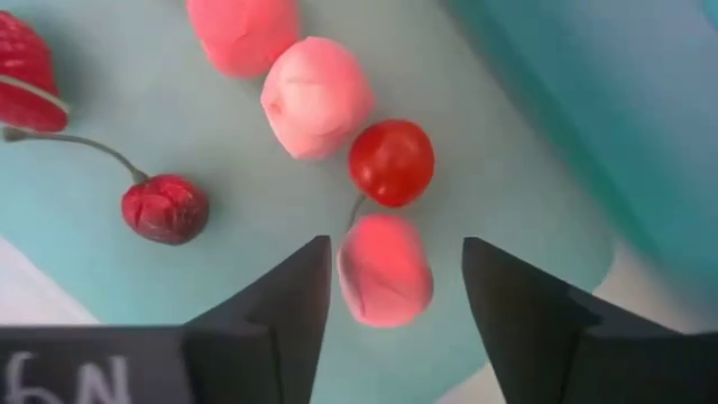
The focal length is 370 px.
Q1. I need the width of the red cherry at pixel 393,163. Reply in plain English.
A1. My estimate is 2.4 cm.

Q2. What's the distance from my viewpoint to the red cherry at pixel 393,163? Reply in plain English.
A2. Close to 10.4 cm.

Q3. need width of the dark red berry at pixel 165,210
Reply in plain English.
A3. Maybe 2.6 cm.

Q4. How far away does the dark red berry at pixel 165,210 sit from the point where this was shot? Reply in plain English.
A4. It's roughly 11.2 cm from the lens.

